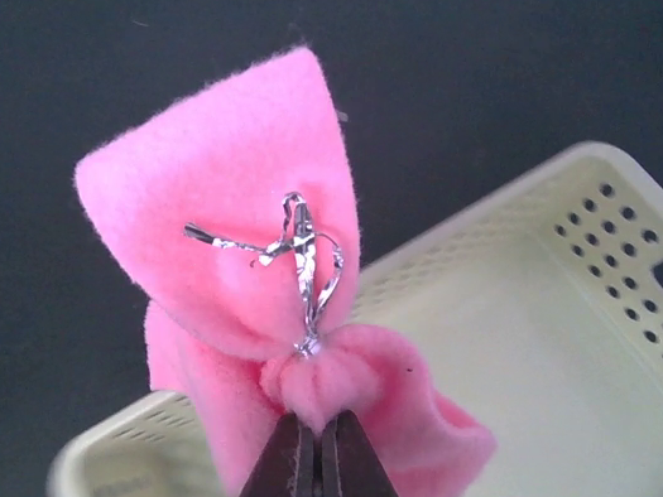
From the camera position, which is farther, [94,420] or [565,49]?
[565,49]

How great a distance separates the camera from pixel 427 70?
0.373 metres

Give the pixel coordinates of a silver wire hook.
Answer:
[302, 257]

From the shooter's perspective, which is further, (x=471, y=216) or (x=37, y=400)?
(x=37, y=400)

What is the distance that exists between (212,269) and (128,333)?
241 mm

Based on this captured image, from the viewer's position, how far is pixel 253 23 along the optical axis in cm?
39.0

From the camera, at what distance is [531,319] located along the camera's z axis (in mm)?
299

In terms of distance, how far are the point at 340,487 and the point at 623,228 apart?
24.8 cm

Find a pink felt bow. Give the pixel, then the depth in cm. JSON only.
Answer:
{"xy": [269, 290], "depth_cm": 8.3}

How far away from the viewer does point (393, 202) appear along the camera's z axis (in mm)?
330

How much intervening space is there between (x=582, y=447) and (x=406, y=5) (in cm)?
33.7

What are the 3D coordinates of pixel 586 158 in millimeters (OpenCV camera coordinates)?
(125, -44, 250)

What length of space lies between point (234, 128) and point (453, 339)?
0.805 ft

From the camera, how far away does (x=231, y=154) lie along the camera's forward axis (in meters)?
0.076

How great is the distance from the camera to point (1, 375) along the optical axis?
0.922 feet

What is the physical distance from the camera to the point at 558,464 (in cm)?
27.1

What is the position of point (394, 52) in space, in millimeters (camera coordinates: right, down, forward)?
(47, -148, 380)

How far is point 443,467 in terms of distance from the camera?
0.322 feet

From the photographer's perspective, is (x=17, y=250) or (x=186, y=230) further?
(x=17, y=250)
